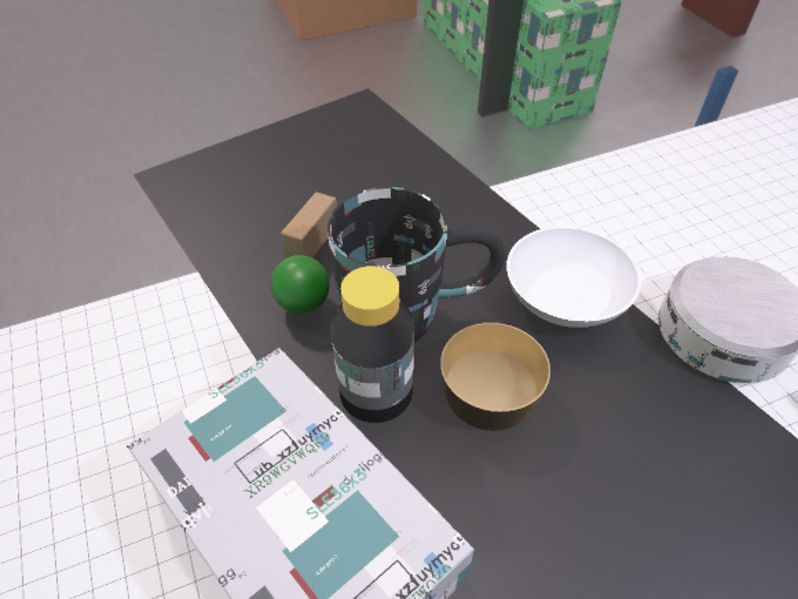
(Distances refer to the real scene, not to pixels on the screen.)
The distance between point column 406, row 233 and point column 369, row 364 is 4.7 inches.
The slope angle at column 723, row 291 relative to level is 0 degrees.
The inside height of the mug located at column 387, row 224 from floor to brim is 3.1 inches.
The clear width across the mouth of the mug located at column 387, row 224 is 2.6 inches.
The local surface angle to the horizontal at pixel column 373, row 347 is 62 degrees.
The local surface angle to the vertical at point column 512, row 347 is 10 degrees.
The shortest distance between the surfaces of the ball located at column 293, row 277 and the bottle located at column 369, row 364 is 1.9 inches.
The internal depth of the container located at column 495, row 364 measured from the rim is 0.9 inches.
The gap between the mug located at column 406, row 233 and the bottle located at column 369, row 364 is 0.2 inches.
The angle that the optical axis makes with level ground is 48 degrees.
